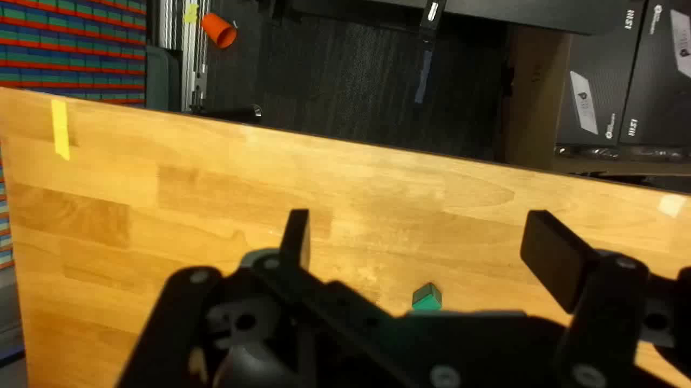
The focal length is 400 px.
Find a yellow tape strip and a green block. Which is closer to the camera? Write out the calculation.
Yellow tape strip: at (61, 130), depth ≈ 61.1 cm
Green block: at (427, 297), depth ≈ 52.8 cm
Comparison: 52.8 < 61.1
Closer: green block
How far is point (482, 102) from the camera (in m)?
1.266
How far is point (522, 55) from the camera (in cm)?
108.5
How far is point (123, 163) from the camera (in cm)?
60.3
